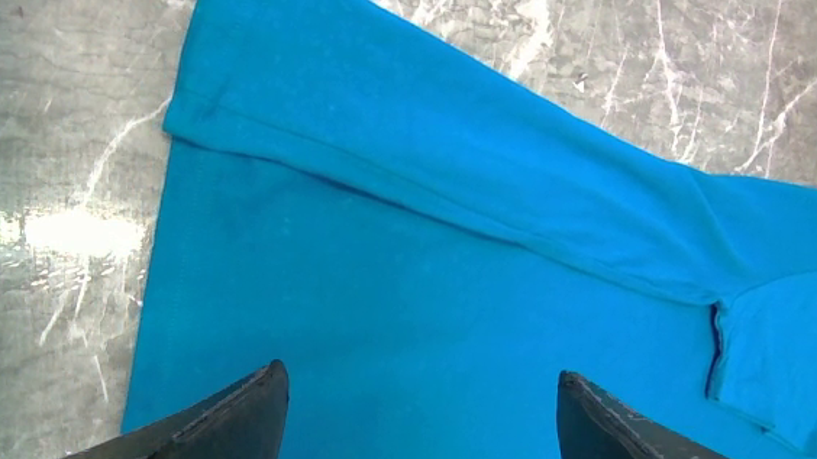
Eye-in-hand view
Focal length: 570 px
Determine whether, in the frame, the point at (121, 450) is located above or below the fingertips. below
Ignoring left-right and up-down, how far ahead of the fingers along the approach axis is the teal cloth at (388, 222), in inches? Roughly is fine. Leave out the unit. 6
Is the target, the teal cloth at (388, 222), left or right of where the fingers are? left
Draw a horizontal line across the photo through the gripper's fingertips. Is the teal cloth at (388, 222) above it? yes
